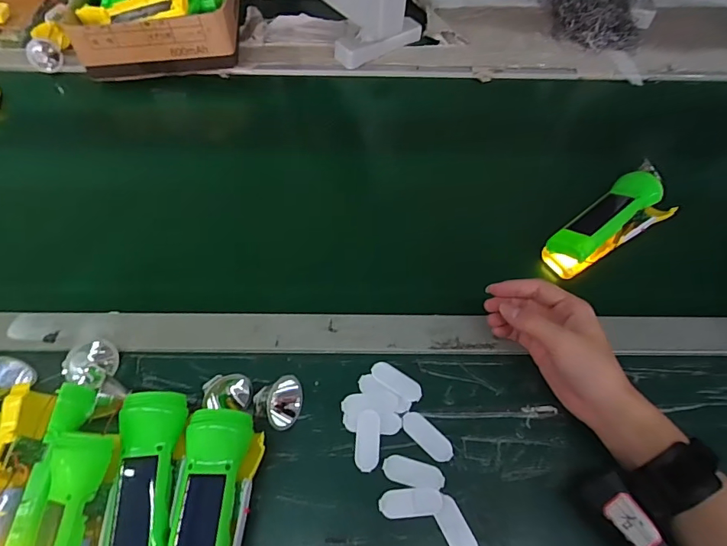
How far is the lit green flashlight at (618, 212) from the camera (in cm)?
50.1
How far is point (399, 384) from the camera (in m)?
0.413
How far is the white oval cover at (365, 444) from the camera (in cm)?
38.9
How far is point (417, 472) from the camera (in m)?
0.374
